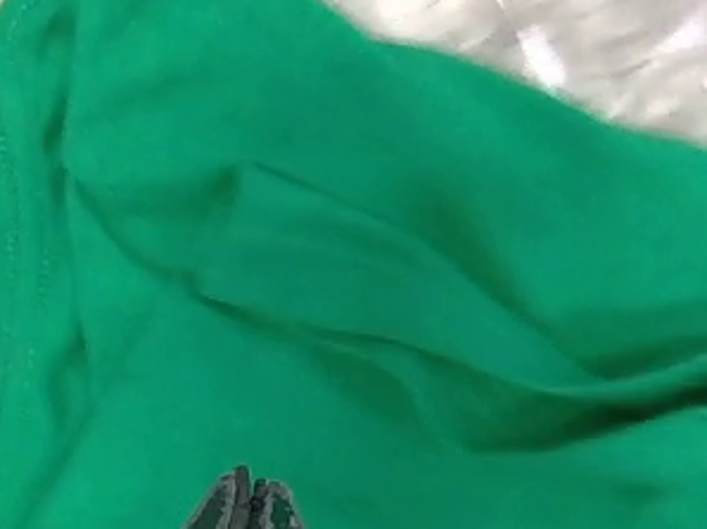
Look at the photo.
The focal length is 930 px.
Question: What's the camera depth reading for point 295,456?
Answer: 252 millimetres

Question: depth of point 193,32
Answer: 244 millimetres

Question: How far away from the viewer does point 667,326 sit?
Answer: 266 millimetres

